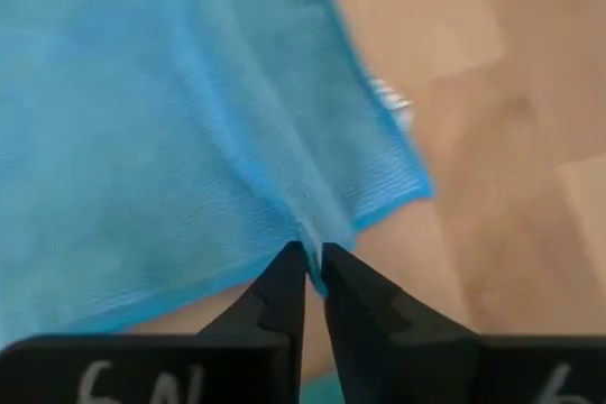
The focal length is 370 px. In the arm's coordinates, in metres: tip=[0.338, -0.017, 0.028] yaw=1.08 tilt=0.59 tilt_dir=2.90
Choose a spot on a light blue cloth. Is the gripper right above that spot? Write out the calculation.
Light blue cloth: pixel (175, 138)
Where the gripper would land: (324, 266)
Offset right in the picture ≈ -0.063 m
Offset up in the picture ≈ 0.056 m
Picture right, in the arm's axes = (cos(yaw), sin(yaw)) = (cos(1.08), sin(1.08)) = (0.471, 0.882)
Picture up, in the arm's axes = (-sin(yaw), cos(yaw)) = (-0.882, 0.471)
Move = offset right × picture right + offset up × picture up = -0.063 × (0.471, 0.882) + 0.056 × (-0.882, 0.471) = (-0.079, -0.029) m
New position = tip + move = (0.338, -0.017) + (-0.079, -0.029) = (0.259, -0.046) m
Distance to move = √((-0.079)² + (-0.029)²) = 0.084 m
Lined up (within 0.02 m)? 0.084 ≥ 0.02, so no
